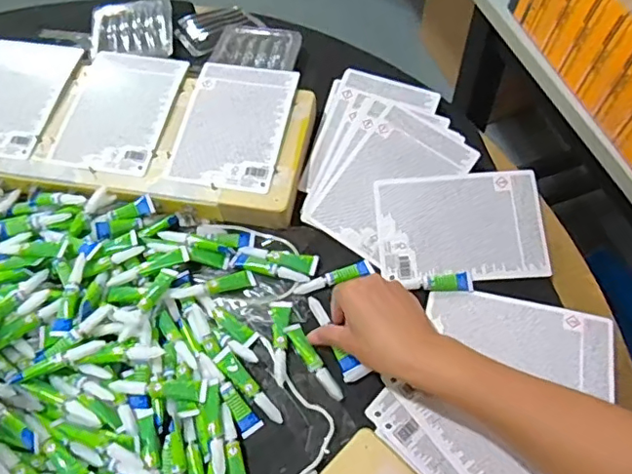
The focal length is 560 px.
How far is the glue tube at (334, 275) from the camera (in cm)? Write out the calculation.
Edges: (295, 289), (371, 265)
Real size ≈ 8.1 cm
Apparent size = √((371 - 295)² + (289 - 265)²) = 80 px
Depth = focal length · real size / apparent size = 560 · 8.1 / 80 = 56.7 cm
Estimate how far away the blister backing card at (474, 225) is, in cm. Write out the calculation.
Edges: (376, 232), (543, 223)
Real size ≈ 17.4 cm
Apparent size = √((543 - 376)² + (232 - 223)²) = 167 px
Depth = focal length · real size / apparent size = 560 · 17.4 / 167 = 58.3 cm
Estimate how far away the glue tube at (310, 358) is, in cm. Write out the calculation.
Edges: (289, 325), (338, 401)
Real size ≈ 8.4 cm
Apparent size = √((338 - 289)² + (401 - 325)²) = 90 px
Depth = focal length · real size / apparent size = 560 · 8.4 / 90 = 52.3 cm
